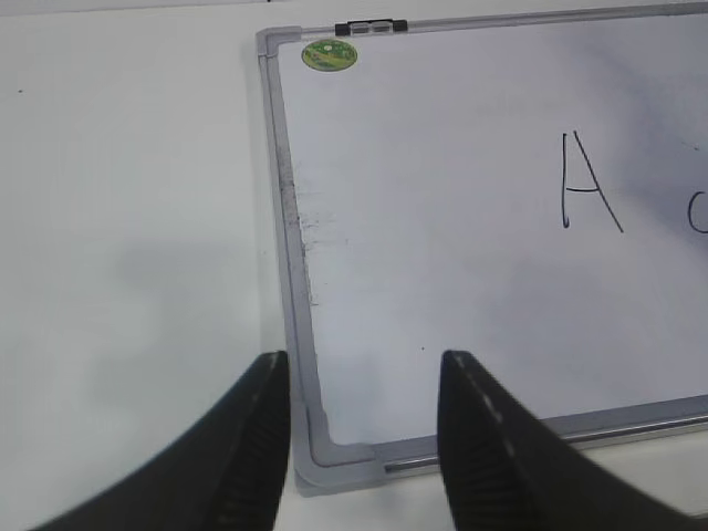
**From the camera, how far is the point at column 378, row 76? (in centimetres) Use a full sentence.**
From the viewpoint of this photo, the point at column 378, row 76 is 50.6 cm away.

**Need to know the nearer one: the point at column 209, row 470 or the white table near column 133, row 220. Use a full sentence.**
Of the point at column 209, row 470 and the white table near column 133, row 220, the one in front from the camera's view is the point at column 209, row 470.

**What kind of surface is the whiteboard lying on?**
It is lying on a plain white surface that looks like a tabletop.

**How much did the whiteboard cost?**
The photo can't tell us what the whiteboard cost.

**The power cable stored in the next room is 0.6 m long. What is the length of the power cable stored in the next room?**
The power cable is 0.6 m long.

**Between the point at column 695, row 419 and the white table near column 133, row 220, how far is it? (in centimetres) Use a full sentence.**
The actual distance between the white table near column 133, row 220 and the point at column 695, row 419 is close to 38.1 cm.

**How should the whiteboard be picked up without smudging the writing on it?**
Hold it by its frame.

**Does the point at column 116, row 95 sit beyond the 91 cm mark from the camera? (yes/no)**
No.

